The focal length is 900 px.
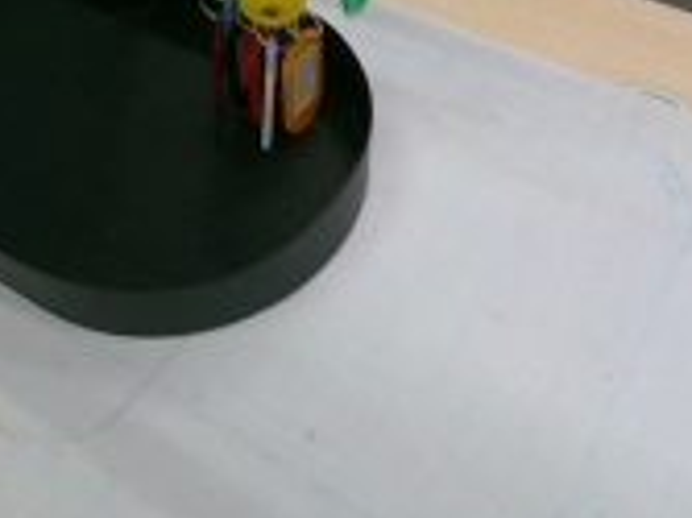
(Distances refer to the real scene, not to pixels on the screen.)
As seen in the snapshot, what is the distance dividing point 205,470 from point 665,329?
157 millimetres

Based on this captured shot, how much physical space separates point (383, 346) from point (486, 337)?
0.034 metres

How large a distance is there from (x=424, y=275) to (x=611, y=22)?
0.588 feet

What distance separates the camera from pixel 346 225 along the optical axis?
1.051 feet

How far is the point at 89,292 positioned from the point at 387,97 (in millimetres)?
151

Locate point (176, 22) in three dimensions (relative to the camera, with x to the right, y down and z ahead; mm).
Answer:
(-76, -105, 389)

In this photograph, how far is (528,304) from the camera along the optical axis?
0.314 m

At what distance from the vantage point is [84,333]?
0.306 meters

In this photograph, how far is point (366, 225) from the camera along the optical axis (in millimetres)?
332

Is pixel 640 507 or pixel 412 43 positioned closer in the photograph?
pixel 640 507

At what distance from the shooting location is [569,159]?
1.146ft

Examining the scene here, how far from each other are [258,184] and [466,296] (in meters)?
0.088

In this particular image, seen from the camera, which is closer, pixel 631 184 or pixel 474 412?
pixel 474 412

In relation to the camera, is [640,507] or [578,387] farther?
[578,387]

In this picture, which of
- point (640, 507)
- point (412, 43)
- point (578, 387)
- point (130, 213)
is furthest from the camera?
point (412, 43)

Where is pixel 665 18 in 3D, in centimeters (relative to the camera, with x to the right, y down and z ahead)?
(14.6, -11.1, 42.1)

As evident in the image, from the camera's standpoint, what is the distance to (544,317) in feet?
1.021

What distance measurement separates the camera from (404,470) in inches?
11.08

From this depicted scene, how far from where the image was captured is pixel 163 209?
1.099 feet

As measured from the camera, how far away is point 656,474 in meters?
0.282

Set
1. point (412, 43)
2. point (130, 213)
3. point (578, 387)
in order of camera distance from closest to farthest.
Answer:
point (578, 387)
point (130, 213)
point (412, 43)

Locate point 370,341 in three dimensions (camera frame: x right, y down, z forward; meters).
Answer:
(0.007, 0.027, 0.305)

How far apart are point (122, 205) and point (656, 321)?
0.193 meters
